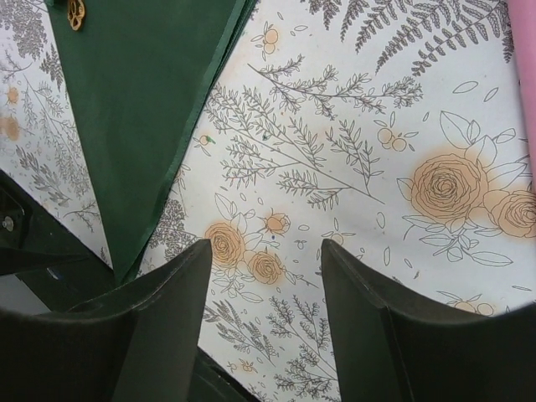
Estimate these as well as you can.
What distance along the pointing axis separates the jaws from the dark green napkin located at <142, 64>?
7.6 in.

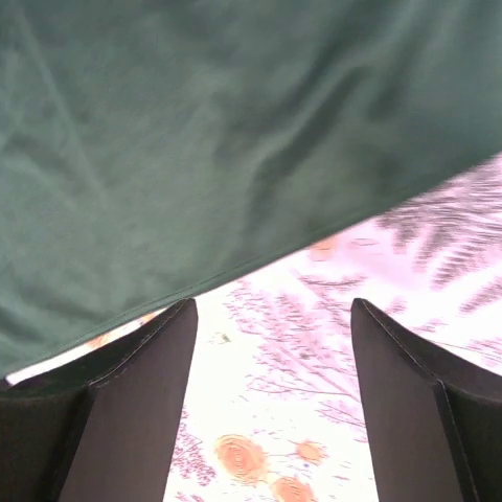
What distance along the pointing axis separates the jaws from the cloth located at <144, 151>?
5.0 in.

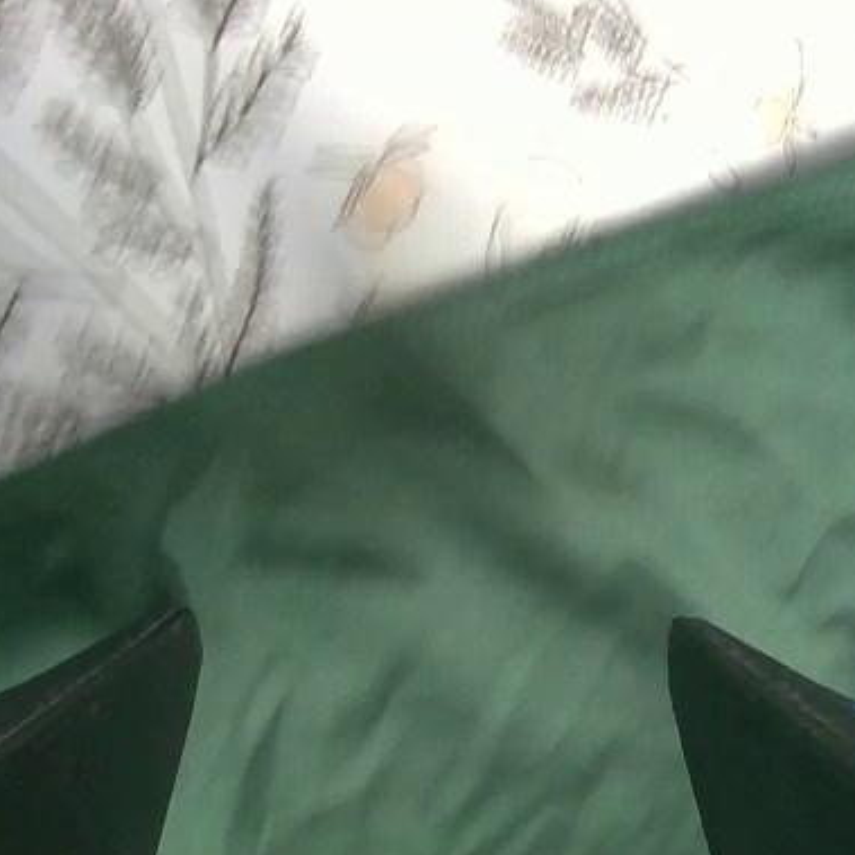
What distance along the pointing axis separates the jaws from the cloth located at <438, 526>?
1.1 in.

